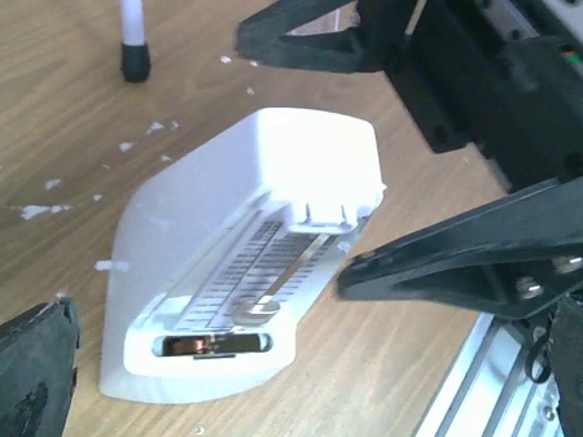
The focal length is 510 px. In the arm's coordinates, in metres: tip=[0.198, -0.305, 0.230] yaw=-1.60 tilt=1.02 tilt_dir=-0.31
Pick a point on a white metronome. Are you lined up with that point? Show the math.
White metronome: pixel (229, 241)
Going straight down, the gripper lands at: (156, 397)
Gap right in the picture: about -0.003 m
Gap up in the picture: about 0.035 m
Picture right, in the arm's axes = (cos(yaw), sin(yaw)) = (cos(-1.60), sin(-1.60)) = (-0.029, -1.000)
Picture up, in the arm's axes = (-sin(yaw), cos(yaw)) = (1.000, -0.029)
Move = gap right * picture right + gap up * picture up = -0.003 * (-0.029, -1.000) + 0.035 * (1.000, -0.029) = (0.035, 0.002) m
Target = tip + move = (0.198, -0.305) + (0.035, 0.002) = (0.233, -0.303) m
Distance to move = sqrt(0.035^2 + 0.002^2) = 0.035 m
Lined up (within 0.02 m)? 0.035 >= 0.02, so no
